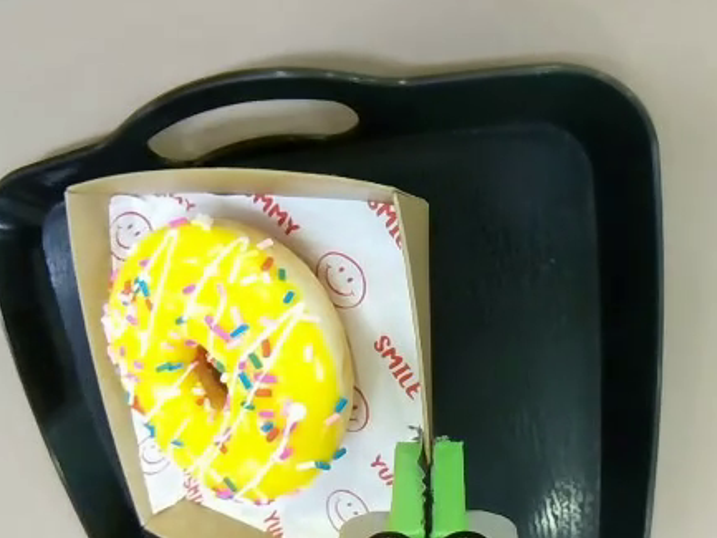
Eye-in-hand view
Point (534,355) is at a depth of 23.1 cm.
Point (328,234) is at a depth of 17.1 cm.
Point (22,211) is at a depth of 25.0 cm.
